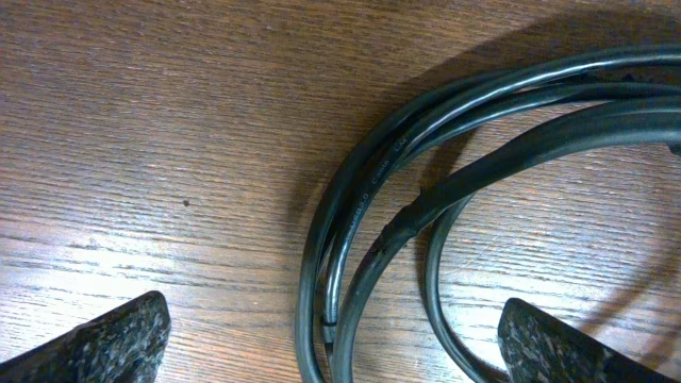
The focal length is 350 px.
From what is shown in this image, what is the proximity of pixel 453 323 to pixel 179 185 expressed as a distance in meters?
0.111

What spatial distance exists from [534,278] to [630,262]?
3.1 centimetres

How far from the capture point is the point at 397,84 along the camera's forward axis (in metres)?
0.106

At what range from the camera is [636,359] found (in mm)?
126

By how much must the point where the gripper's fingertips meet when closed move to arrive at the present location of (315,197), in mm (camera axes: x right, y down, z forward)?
(-8, -32, 23)

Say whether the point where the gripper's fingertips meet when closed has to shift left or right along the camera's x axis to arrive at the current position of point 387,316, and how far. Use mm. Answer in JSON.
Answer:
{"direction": "right", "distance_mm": 18}

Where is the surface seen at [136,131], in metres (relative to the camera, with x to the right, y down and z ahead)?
(-0.069, -0.021, 0.116)

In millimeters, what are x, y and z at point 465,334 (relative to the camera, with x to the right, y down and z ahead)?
(46, 53, 128)

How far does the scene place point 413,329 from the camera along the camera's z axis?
0.424 ft

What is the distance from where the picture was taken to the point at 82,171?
122 millimetres

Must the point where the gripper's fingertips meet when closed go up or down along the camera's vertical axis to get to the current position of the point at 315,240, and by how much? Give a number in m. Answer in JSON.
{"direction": "up", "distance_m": 0.017}

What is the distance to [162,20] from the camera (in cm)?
10.6

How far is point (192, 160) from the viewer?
118 mm

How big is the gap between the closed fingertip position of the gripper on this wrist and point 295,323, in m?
0.040

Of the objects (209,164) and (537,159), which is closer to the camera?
(537,159)

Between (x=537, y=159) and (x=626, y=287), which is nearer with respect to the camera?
(x=537, y=159)

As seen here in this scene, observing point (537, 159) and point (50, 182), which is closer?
point (537, 159)

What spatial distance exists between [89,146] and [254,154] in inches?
2.31

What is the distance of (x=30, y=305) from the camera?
0.140 m

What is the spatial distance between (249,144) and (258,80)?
21 mm

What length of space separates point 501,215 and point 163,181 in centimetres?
11.6

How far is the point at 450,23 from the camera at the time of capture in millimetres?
100

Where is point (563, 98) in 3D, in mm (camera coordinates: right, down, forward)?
(63, -27, 97)

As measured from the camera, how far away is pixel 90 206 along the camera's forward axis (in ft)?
0.412

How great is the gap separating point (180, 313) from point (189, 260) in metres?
0.024
